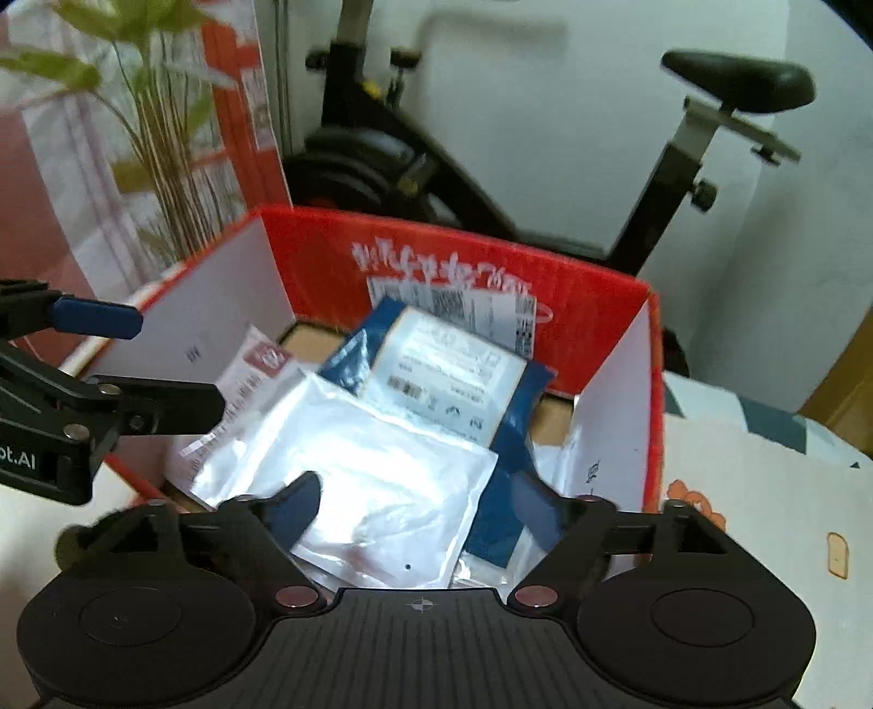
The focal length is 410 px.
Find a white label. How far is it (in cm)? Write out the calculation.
Pixel: (504, 318)
Edges: (385, 277), (534, 329)
Span in the image = √((534 - 385)² + (329 - 277)²) = 158 px
Physical span ≈ 11.4 cm
Distance from the camera = focal length · physical span / span in the image = 410 · 11.4 / 158 = 29.6 cm
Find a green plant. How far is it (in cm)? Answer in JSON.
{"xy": [165, 104], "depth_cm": 35.7}
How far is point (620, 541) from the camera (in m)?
0.086
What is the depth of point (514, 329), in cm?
27.8
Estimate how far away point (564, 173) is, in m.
0.787
